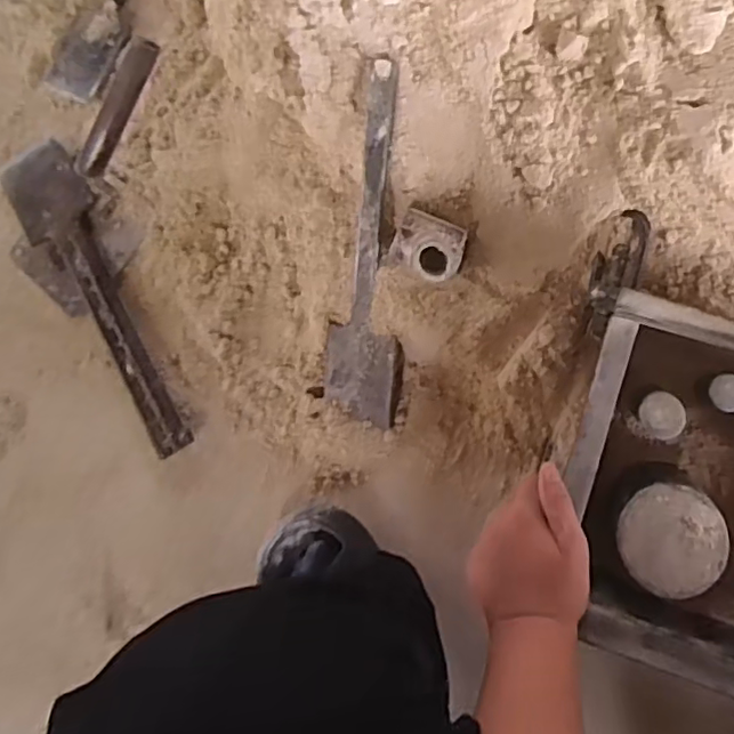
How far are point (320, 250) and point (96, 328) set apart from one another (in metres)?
0.242

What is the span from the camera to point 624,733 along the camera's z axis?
0.592 metres

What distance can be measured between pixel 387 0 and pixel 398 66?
0.183 feet

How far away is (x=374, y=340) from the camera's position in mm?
576

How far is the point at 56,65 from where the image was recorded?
0.665m

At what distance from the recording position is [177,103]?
2.051ft

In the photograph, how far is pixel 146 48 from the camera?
0.552 metres

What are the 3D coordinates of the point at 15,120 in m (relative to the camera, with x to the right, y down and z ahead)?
(-0.353, -0.263, 0.697)

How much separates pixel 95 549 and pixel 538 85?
23.12 inches

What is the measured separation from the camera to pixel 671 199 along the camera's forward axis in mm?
474

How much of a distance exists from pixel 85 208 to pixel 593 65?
1.677ft

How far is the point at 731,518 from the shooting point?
0.493 metres

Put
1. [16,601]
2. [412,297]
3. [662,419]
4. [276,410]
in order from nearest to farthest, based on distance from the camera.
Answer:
[662,419] → [412,297] → [276,410] → [16,601]

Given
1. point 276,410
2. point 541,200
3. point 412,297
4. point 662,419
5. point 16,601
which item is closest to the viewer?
point 662,419

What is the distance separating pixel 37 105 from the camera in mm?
686

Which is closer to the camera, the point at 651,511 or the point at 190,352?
the point at 651,511

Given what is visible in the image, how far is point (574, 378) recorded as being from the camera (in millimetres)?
539

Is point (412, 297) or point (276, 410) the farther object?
point (276, 410)

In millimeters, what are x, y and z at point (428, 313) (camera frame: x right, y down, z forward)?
(56, -49, 540)

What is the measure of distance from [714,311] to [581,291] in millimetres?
112

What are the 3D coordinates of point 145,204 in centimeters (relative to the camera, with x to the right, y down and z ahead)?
(-21.0, -16.8, 66.1)

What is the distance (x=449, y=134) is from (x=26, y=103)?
0.464 metres

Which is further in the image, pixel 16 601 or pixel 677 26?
pixel 16 601
